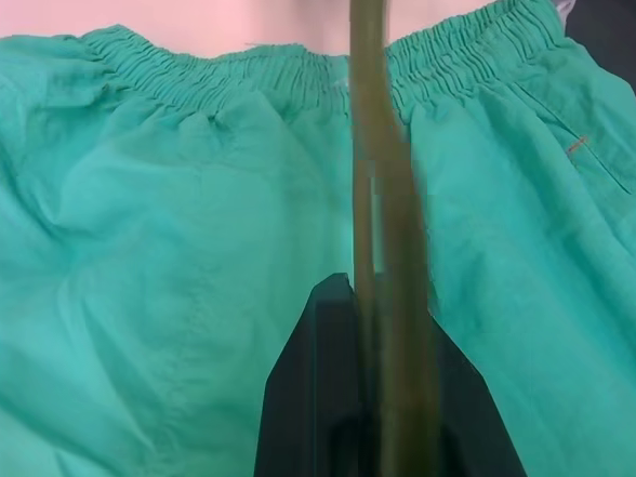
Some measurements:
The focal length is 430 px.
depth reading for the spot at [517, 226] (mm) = 152
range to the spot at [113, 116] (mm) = 193
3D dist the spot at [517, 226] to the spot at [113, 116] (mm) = 176
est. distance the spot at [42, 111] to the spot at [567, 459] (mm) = 235
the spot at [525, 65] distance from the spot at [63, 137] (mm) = 201
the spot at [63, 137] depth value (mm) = 186
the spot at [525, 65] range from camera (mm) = 181
